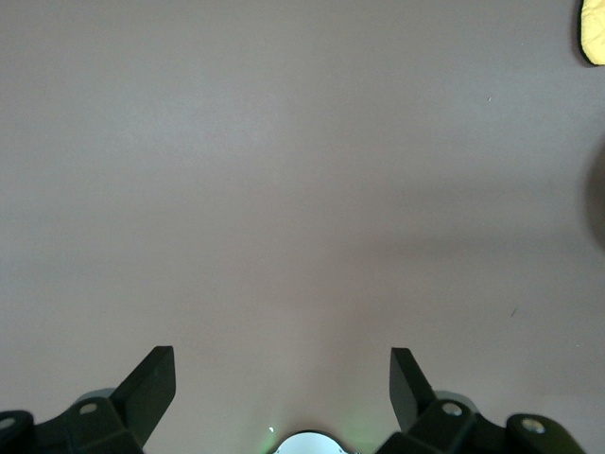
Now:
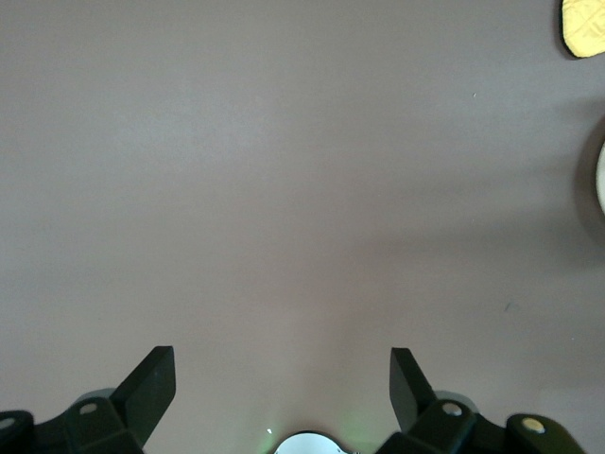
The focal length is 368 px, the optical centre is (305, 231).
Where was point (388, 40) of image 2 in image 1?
[405, 41]
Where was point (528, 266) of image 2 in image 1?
[537, 272]
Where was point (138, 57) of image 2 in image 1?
[152, 49]
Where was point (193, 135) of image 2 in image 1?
[205, 130]
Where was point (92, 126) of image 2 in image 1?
[103, 118]
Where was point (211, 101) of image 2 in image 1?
[224, 97]
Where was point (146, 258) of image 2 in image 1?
[153, 253]
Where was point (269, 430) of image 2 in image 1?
[271, 429]
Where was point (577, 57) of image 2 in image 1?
[594, 64]
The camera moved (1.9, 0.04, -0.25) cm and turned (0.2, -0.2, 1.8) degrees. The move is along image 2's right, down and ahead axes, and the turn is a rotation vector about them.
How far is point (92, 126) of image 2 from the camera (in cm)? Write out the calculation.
Match in image 1: (103, 118)
Lens distortion: small
Without the rotation = (103, 118) rotated by (-0.2, 0.2, -1.8) degrees = (101, 126)
Shift in x = 101 - 92 = 9 px, too small to triangulate
Depth by eye ~ 62.1 cm
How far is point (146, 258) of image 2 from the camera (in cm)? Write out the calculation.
Match in image 1: (153, 253)
Lens distortion: small
Without the rotation = (153, 253) rotated by (-0.2, 0.2, -1.8) degrees = (155, 259)
Shift in x = 155 - 146 = 9 px, too small to triangulate
Depth by eye ~ 66.8 cm
